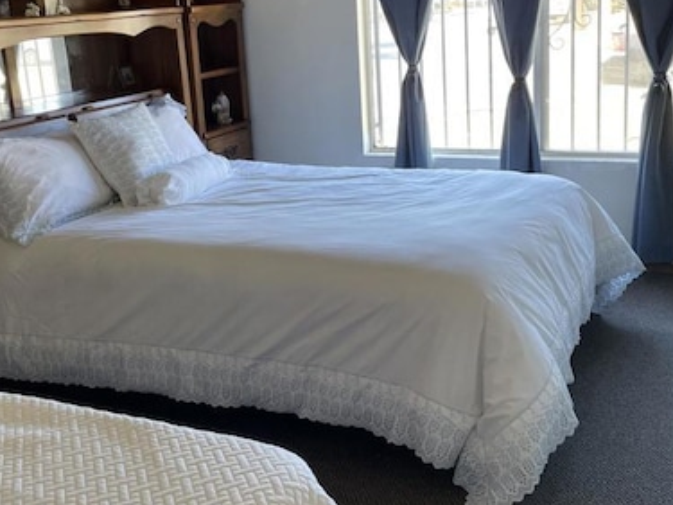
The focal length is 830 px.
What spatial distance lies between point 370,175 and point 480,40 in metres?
1.22

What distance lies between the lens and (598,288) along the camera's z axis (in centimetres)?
345

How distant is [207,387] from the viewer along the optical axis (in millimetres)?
2713

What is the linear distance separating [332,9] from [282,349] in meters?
2.45

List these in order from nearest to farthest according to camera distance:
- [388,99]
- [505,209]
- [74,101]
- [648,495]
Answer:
[648,495] → [505,209] → [74,101] → [388,99]

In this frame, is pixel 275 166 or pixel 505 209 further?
pixel 275 166

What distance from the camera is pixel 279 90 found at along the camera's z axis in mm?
4699

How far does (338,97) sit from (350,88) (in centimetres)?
9

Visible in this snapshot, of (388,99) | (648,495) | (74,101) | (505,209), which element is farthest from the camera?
(388,99)

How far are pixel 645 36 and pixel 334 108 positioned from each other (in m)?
1.66

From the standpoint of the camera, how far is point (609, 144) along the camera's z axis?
164 inches

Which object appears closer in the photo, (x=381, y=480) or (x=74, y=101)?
(x=381, y=480)

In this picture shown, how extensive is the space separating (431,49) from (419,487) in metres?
2.61

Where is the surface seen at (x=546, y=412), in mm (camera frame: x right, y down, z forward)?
(562, 425, 2279)

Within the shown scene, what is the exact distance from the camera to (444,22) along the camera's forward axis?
4308mm

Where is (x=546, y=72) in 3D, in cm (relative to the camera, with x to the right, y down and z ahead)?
(105, -90, 413)

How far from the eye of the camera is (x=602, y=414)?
110 inches

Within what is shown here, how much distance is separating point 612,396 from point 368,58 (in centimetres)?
238

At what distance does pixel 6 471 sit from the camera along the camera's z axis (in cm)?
136

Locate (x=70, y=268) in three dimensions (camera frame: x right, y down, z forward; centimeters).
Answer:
(-92, 5, 285)

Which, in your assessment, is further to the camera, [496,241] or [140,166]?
[140,166]

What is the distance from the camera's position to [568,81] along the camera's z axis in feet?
13.5

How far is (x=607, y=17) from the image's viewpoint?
3.97 meters
